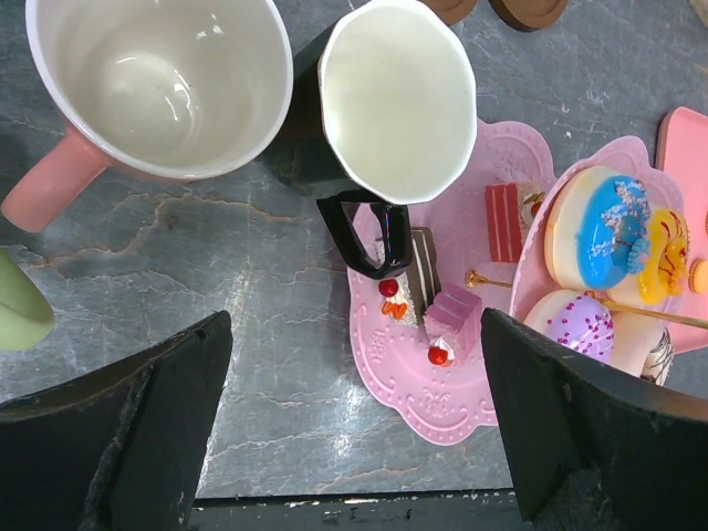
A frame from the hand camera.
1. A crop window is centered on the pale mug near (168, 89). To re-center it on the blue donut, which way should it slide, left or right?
Right.
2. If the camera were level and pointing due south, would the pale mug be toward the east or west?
East.
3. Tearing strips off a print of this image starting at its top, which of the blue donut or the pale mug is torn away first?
The pale mug.
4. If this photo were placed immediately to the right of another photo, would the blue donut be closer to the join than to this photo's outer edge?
No.
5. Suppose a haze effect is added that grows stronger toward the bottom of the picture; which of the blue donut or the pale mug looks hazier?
The blue donut.
